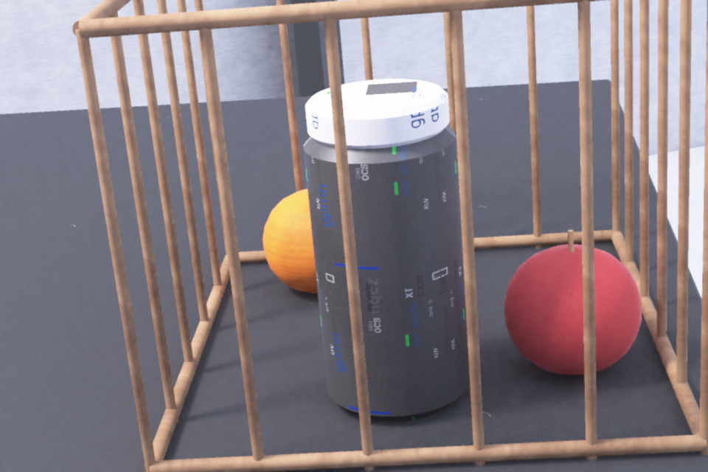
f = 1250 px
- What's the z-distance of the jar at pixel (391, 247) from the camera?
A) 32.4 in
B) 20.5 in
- B
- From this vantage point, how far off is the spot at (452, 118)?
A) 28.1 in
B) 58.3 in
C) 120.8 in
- A
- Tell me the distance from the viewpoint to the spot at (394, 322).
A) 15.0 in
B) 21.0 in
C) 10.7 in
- B
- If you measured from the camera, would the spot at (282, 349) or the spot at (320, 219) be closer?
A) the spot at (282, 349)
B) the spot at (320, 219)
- B
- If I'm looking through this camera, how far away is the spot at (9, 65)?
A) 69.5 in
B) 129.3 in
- B
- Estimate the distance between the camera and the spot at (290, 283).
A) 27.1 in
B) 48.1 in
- A
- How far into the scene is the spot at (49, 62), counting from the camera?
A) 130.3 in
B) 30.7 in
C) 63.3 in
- A
